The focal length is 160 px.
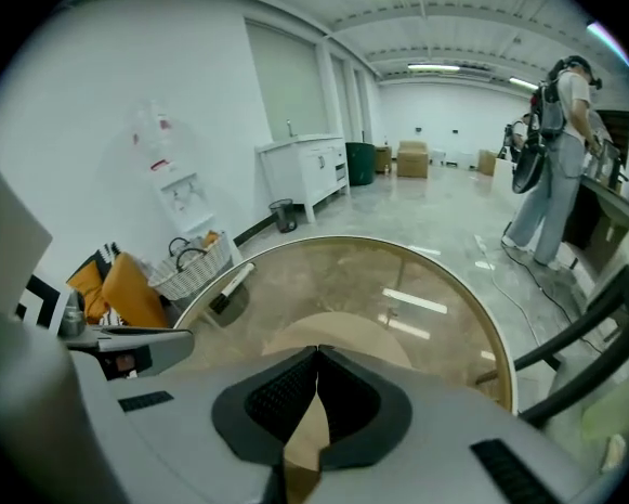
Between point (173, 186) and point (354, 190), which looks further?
point (354, 190)

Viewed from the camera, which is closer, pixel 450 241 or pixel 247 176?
pixel 450 241

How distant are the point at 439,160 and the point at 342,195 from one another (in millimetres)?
4106

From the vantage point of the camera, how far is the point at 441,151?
3653mm

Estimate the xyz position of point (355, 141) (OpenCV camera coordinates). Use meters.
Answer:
(0.913, -2.529, 3.327)

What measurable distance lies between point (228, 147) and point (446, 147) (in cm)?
559.1

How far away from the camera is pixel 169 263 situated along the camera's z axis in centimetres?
74.6

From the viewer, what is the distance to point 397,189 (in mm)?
2165

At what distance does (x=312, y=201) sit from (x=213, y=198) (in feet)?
2.898

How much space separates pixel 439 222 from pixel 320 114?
8.184 feet

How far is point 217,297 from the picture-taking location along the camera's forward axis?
31.3 cm

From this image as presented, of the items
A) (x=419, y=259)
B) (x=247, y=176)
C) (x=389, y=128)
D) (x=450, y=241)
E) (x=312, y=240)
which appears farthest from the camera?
(x=389, y=128)

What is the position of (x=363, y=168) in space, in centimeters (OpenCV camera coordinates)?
(73.9, -129.4, 234.3)

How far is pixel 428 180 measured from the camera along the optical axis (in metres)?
2.454

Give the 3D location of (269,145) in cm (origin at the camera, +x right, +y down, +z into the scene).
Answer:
(-41.8, -97.9, 135.8)

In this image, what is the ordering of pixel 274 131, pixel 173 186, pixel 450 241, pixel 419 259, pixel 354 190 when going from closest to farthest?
pixel 419 259, pixel 173 186, pixel 450 241, pixel 274 131, pixel 354 190

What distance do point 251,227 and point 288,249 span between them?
1.317 m

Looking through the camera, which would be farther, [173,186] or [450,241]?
[450,241]

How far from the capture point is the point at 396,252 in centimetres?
36.9

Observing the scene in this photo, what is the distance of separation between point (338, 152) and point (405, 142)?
2156 millimetres

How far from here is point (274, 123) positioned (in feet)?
5.392

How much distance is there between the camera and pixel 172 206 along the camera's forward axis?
78.0cm

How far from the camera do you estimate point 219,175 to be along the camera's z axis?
1223mm
